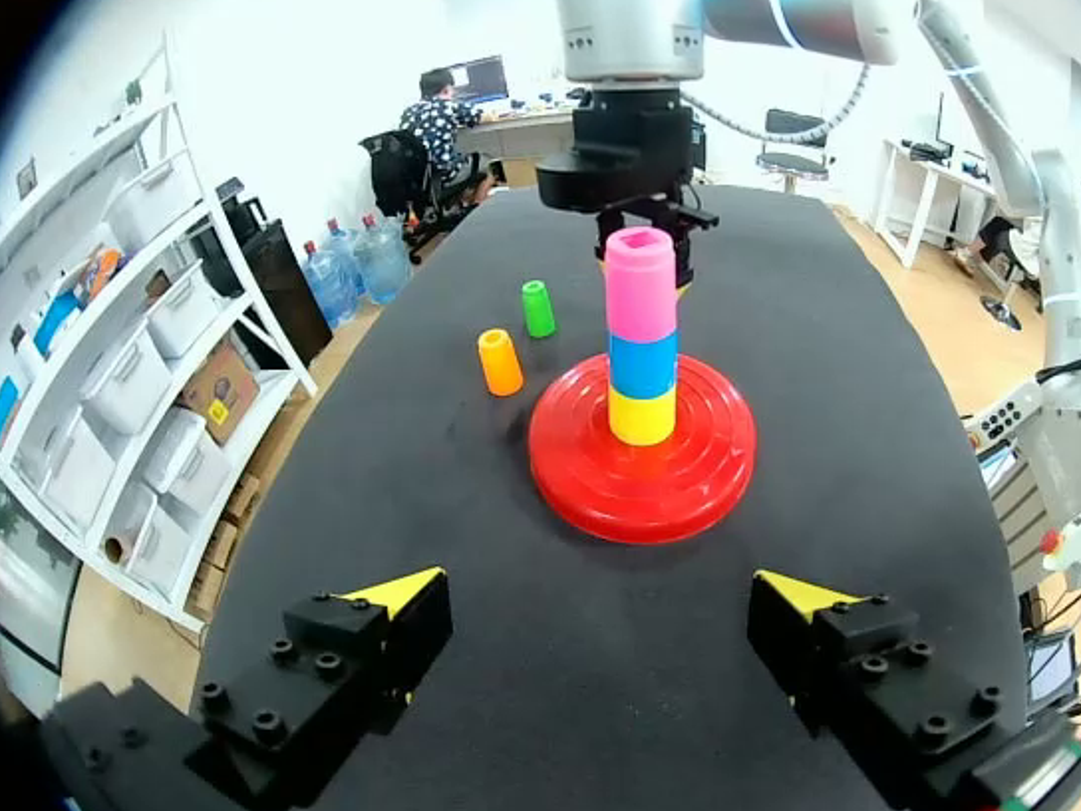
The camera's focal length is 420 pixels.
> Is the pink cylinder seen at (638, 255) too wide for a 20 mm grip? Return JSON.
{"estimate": true}
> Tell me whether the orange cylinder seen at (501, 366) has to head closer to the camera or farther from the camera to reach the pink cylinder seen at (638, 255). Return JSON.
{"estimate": "closer"}
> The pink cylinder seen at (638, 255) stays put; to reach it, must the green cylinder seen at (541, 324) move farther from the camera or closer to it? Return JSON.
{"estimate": "closer"}
